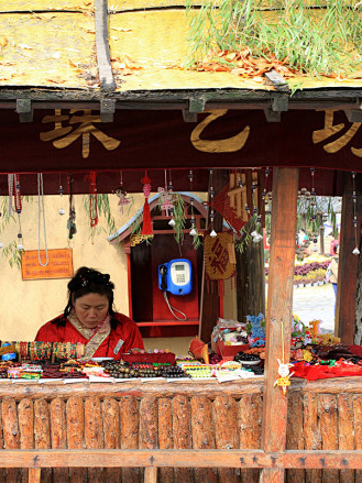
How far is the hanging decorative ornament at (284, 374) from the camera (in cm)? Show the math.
Endpoints: (288, 363), (283, 394)
Real size ≈ 21.3 cm
Size in the image = √((288 − 283)² + (394 − 363)²) = 31 px
Focal length ≈ 650 px
Distance from the camera = focal length × real size ÷ size in the image = 650 × 21.3 ÷ 31 = 446.6 cm
